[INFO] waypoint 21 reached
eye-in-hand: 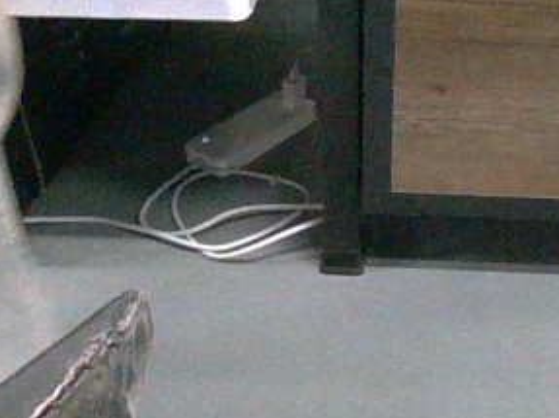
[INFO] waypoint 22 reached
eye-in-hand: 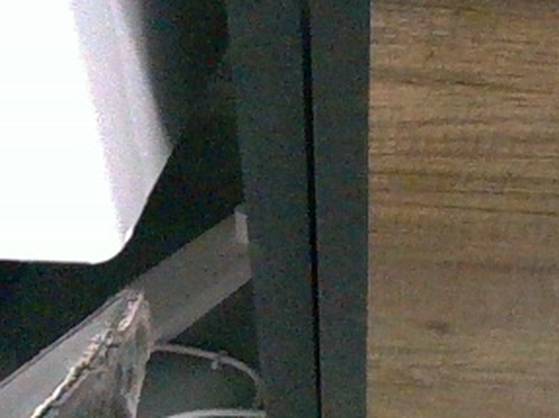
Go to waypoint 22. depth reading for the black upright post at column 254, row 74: 38 cm.
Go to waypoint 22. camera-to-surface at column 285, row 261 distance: 45 cm.
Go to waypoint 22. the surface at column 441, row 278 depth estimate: 44 cm.
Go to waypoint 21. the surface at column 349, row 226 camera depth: 84 cm.
